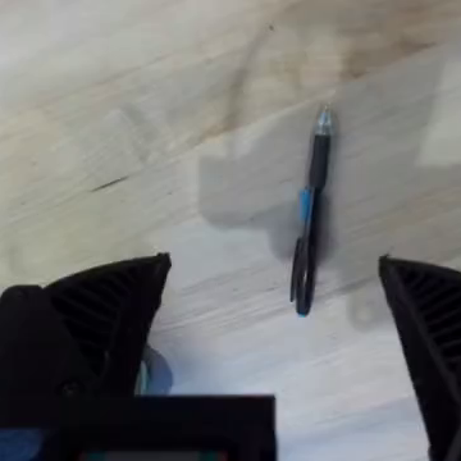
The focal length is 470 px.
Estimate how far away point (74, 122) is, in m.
0.330
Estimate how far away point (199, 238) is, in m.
0.339
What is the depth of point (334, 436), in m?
0.366
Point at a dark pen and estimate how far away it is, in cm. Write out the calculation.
Position in the image: (305, 260)
Edges: (298, 312), (324, 106)
Span in pixels = sqrt((324 - 298)**2 + (312 - 106)**2) = 208 px
True span ~ 14.3 cm
Depth = focal length * true span / span in pixels = 470 * 14.3 / 208 = 32.3 cm
